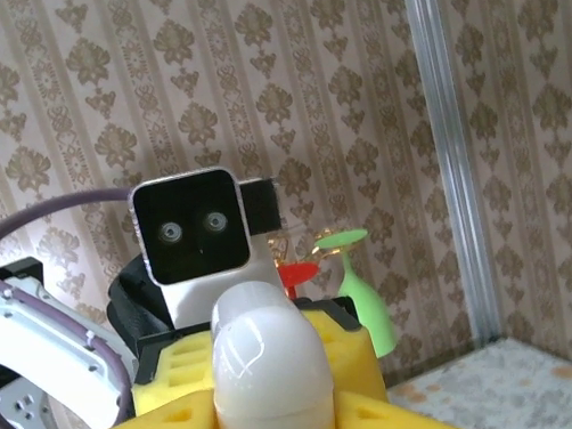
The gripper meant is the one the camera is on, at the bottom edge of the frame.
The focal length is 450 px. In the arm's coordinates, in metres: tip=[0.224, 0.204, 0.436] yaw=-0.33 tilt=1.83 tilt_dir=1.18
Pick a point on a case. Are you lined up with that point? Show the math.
Case: pixel (272, 395)
Where the gripper would land, going straight down: (275, 414)
Error right in the picture ≈ 0.003 m
Error up in the picture ≈ -0.017 m (measured in the arm's xy plane; from this camera angle, the point appears above the landing spot)
Picture right, in the arm's axes = (cos(yaw), sin(yaw)) = (cos(-0.33), sin(-0.33)) = (0.946, -0.324)
Picture up, in the arm's axes = (-sin(yaw), cos(yaw)) = (0.324, 0.946)
Move = error right · picture right + error up · picture up = 0.003 · (0.946, -0.324) + (-0.017) · (0.324, 0.946) = (-0.003, -0.017) m
Target = tip + move = (0.224, 0.204) + (-0.003, -0.017) = (0.221, 0.187) m
Distance to move = √((-0.003)² + (-0.017)²) = 0.017 m
Lined up (within 0.02 m)? 0.017 < 0.02, so yes
